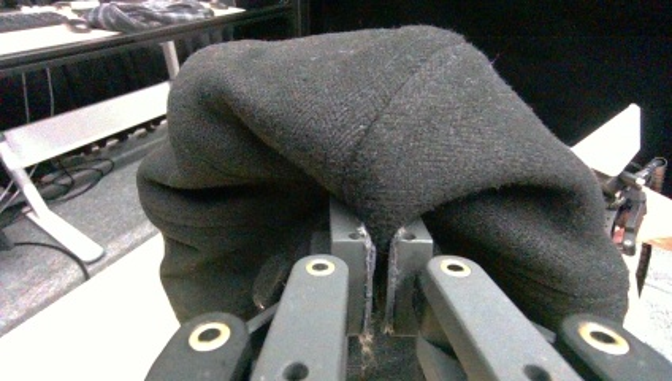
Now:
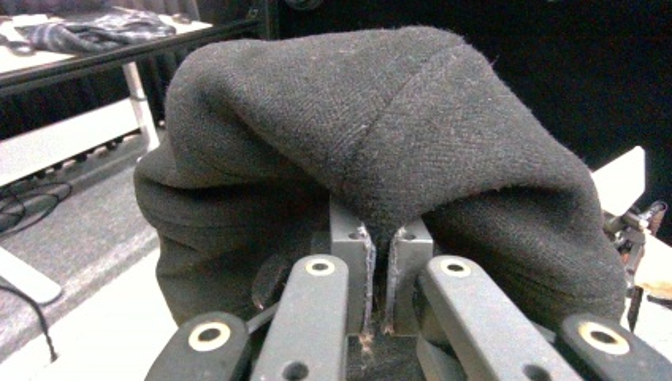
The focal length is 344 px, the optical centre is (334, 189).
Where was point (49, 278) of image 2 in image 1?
[94, 241]
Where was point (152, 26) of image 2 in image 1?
[193, 8]
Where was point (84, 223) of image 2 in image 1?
[124, 195]
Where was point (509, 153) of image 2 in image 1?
moved
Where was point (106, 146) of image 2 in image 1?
[146, 128]
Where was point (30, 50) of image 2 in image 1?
[86, 27]
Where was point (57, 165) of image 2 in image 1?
[101, 143]
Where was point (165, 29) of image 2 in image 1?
[204, 11]
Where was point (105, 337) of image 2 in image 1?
[148, 253]
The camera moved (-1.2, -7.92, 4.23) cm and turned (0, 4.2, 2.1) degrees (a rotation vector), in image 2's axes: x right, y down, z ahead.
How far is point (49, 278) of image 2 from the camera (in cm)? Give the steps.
Match in image 1: (94, 241)
Lens distortion: small
With the camera's turn undone = (94, 241) rotated by (0, -4.2, -2.1) degrees = (57, 254)
Parallax in y = 254 − 278 = -24 px
Pixels from centre = 254 − 189 = 65 px
Depth = (focal length × move down − pixels from centre × move ahead) ÷ parallax = (344 × (-7.92) − 65 × 4.23) ÷ (-24) = (-2724.48 − 274.95) ÷ (-24) = -2999.43 ÷ (-24) = 125.0 cm
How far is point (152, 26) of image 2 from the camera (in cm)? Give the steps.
Match in image 1: (193, 8)
Lens distortion: small
With the camera's turn undone = (193, 8) rotated by (0, -4.2, -2.1) degrees = (156, 8)
Parallax in y = 8 − 26 = -18 px
Pixels from centre = 8 − 189 = -181 px
Depth = (focal length × move down − pixels from centre × move ahead) ÷ parallax = (344 × (-7.92) − (-181) × 4.23) ÷ (-18) = (-2724.48 − (-765.63)) ÷ (-18) = -1958.85 ÷ (-18) = 108.8 cm
